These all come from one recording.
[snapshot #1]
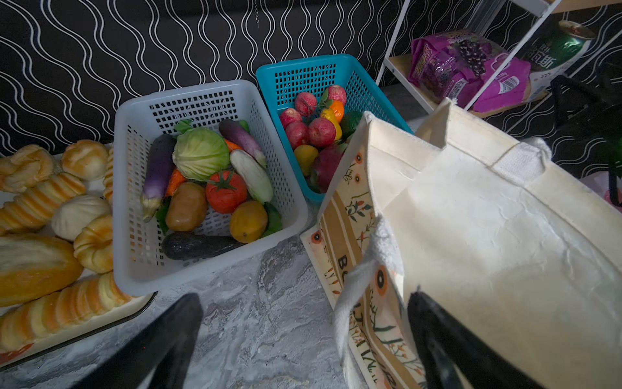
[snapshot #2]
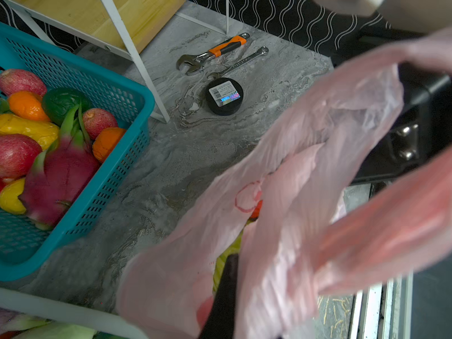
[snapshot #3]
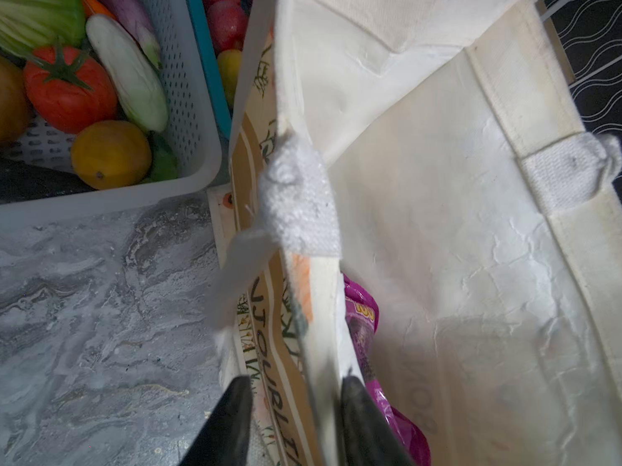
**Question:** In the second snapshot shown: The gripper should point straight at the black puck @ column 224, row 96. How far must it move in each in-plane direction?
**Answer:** 1.3 in to the left, then 0.7 in up.

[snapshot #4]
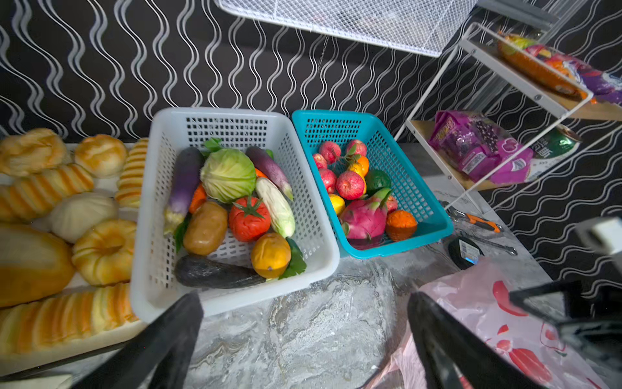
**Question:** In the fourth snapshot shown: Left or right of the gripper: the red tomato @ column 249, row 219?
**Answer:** Left.

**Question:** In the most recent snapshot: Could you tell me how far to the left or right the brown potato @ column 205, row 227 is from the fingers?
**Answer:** 6.1 in to the left.

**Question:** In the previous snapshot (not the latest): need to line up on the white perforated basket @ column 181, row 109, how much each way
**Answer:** 4.5 in to the left, then 2.6 in up.

